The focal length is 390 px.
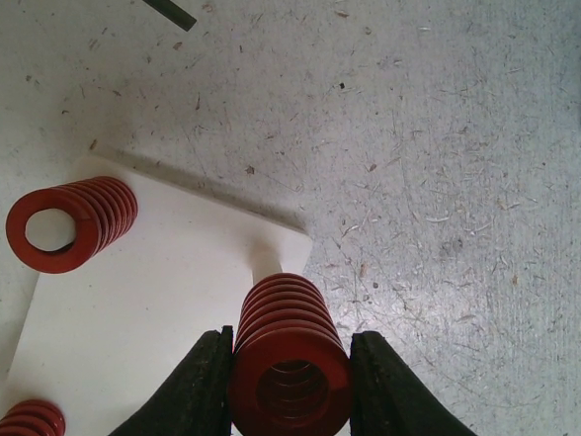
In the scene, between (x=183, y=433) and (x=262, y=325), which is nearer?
(x=183, y=433)

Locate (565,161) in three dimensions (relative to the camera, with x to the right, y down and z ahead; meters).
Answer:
(0.157, -0.032, 0.217)

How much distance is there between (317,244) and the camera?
210 millimetres

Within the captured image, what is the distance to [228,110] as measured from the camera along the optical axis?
19.4 centimetres

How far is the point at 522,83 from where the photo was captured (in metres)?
0.207

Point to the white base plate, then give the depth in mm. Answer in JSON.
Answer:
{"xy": [159, 303], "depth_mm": 197}

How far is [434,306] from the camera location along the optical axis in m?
0.223

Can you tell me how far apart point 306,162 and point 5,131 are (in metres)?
0.148

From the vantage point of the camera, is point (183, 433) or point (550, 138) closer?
point (183, 433)

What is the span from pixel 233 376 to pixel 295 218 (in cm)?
12.7

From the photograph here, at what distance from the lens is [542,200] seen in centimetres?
21.9

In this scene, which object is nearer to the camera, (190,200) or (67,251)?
(67,251)

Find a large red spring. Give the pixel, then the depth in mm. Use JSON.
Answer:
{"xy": [289, 346], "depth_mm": 86}

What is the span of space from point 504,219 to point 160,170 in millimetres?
192

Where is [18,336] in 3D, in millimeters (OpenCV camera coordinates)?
(-144, 63, 202)

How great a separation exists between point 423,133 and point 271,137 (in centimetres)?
8.2

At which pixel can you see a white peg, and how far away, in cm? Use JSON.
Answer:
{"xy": [265, 260], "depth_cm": 18.7}

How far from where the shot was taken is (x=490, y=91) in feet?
0.677

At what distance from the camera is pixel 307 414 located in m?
0.089

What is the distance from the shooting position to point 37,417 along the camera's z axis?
18.6 cm
